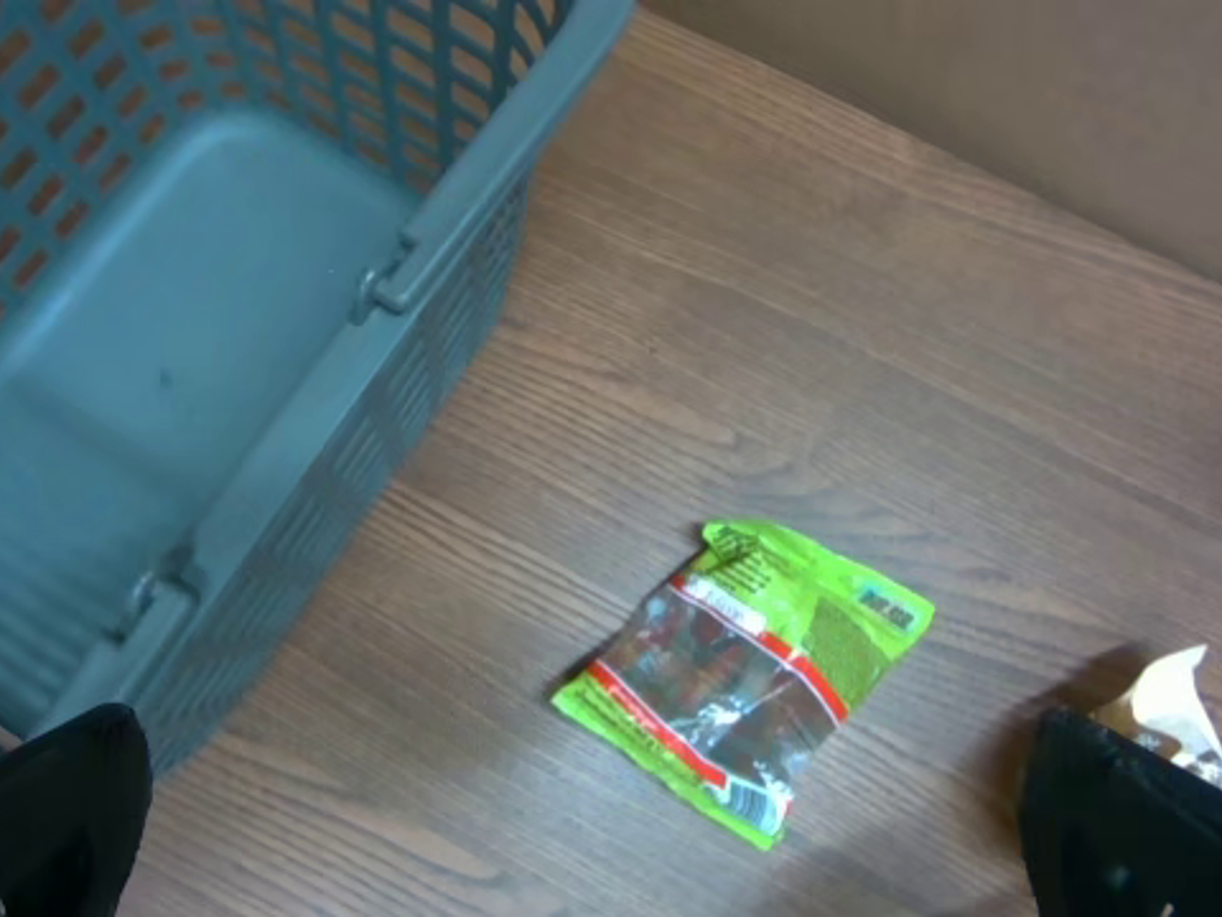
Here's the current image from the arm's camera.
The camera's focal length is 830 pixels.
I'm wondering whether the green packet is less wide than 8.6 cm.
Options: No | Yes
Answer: No
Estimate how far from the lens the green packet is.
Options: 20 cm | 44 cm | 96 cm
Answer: 44 cm
